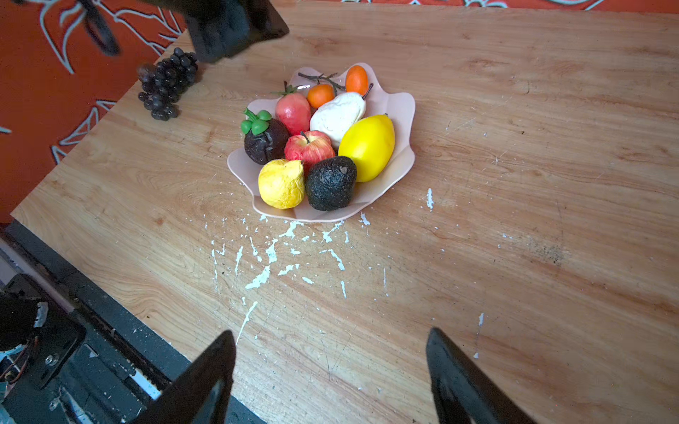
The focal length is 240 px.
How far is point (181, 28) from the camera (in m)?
0.701
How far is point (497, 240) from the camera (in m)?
0.280
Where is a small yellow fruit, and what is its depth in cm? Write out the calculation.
Pixel: (281, 174)
Opposite edges: (280, 159), (282, 208)
Size in the image = √((282 − 280)² + (208 − 159)²) = 49 px
Real size ≈ 5.3 cm
Distance = focal length × real size / size in the image = 240 × 5.3 / 49 = 26.0 cm
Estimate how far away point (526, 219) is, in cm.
28.3
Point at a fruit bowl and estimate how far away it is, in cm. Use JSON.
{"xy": [397, 105], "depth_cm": 32.3}
